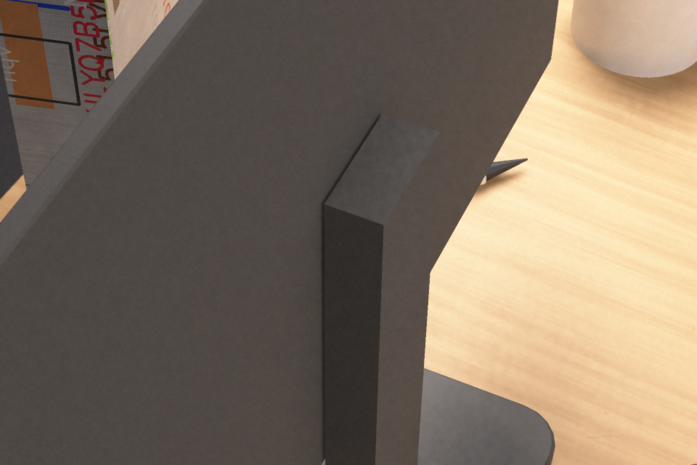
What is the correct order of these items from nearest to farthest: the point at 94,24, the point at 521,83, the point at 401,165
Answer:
the point at 401,165, the point at 94,24, the point at 521,83

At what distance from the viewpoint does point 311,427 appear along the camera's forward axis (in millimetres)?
764

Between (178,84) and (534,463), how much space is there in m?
0.465

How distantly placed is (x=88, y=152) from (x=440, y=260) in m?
0.570

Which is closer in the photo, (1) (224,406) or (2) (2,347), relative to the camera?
(2) (2,347)

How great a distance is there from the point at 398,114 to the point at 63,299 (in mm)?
279

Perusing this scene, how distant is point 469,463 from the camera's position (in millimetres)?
912

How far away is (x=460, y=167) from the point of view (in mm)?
864

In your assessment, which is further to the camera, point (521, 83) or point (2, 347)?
point (521, 83)

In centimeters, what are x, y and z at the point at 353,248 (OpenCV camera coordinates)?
(0.2, 0.6, 67.9)

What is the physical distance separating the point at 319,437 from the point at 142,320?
0.847 ft

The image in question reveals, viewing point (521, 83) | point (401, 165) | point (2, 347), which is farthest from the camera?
point (521, 83)

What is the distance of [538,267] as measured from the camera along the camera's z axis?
1015mm

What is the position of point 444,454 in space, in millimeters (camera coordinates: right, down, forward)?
(51, 117, 916)

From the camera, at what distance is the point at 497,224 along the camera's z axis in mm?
1037

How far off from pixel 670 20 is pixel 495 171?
151mm

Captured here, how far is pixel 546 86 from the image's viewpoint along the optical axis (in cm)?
111.6

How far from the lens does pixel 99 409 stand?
52.8 centimetres

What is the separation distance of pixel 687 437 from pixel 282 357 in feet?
1.086

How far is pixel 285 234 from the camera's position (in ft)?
2.102

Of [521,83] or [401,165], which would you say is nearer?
[401,165]

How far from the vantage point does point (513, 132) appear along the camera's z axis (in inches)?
42.85

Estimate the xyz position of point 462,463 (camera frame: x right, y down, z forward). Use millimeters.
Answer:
(60, 121, 912)
